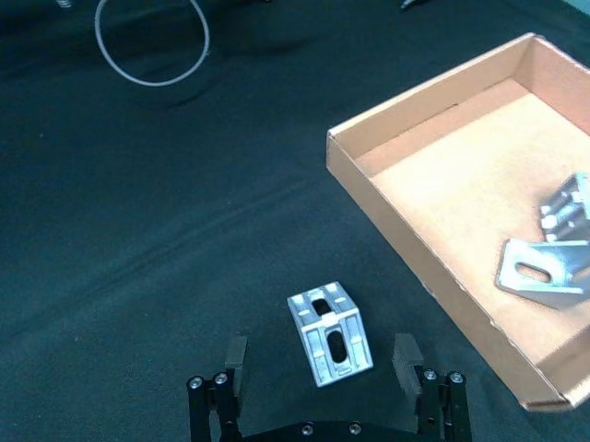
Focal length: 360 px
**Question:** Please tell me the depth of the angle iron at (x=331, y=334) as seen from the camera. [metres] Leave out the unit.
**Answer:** 0.203

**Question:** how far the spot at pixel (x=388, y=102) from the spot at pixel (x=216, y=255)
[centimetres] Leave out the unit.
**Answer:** 16.3

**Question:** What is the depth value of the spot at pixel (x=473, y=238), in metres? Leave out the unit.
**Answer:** 0.246

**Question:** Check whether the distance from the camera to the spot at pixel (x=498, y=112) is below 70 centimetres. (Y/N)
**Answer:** Y

